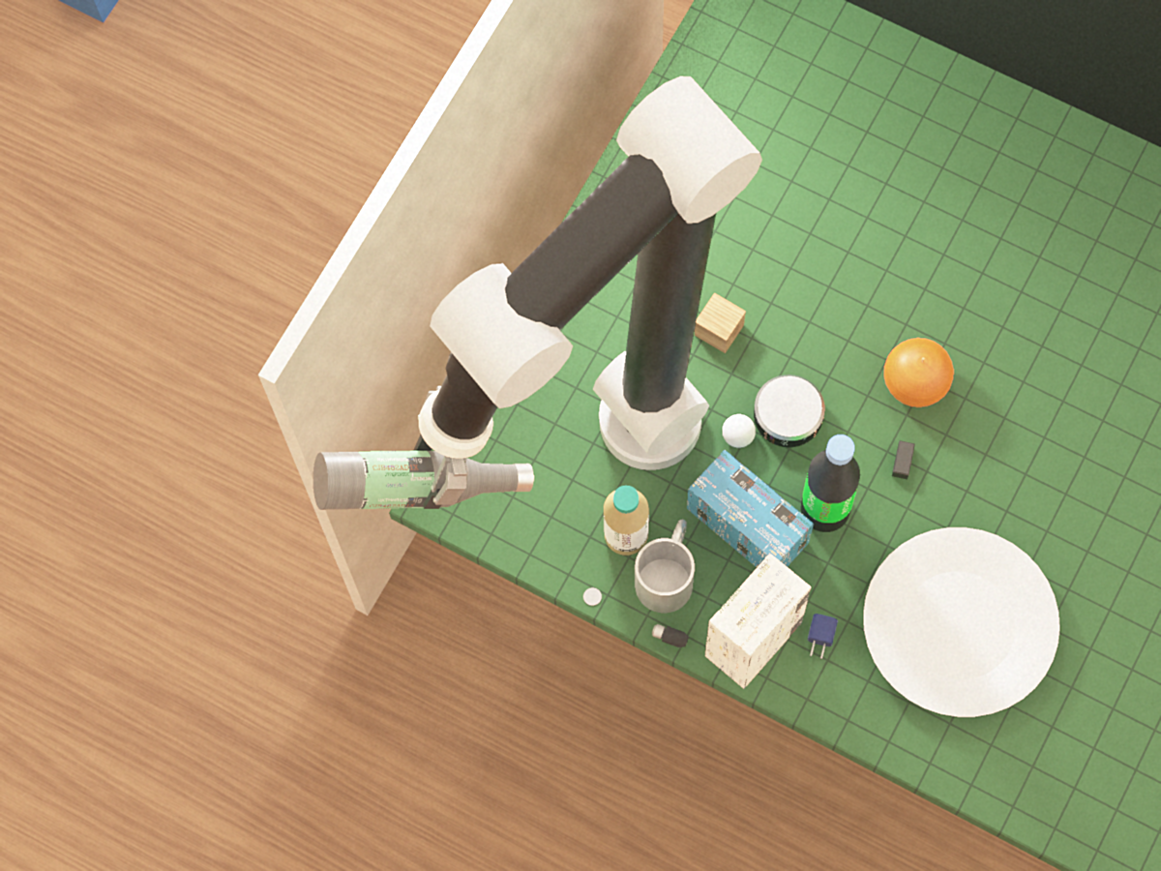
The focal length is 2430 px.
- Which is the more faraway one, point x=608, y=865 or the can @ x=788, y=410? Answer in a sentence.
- As for point x=608, y=865 and the can @ x=788, y=410, the farther away is point x=608, y=865.
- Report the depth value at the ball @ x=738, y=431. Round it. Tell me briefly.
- The ball @ x=738, y=431 lies at roughly 2.9 m from the camera.
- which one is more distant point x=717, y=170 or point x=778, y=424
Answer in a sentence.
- Given point x=717, y=170 and point x=778, y=424, the farther one from the lens is point x=778, y=424.
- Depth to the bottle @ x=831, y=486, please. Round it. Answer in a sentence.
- The distance from the camera to the bottle @ x=831, y=486 comes out to 2.8 m.
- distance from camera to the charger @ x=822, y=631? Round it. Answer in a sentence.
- Relative to the camera, the charger @ x=822, y=631 sits at a depth of 2.9 m.
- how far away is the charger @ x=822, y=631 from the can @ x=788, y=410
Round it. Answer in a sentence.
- The segment joining the can @ x=788, y=410 and the charger @ x=822, y=631 has a length of 0.3 m.
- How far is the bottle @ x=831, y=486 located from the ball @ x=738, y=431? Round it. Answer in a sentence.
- The estimated distance from the ball @ x=738, y=431 to the bottle @ x=831, y=486 is 0.2 m.
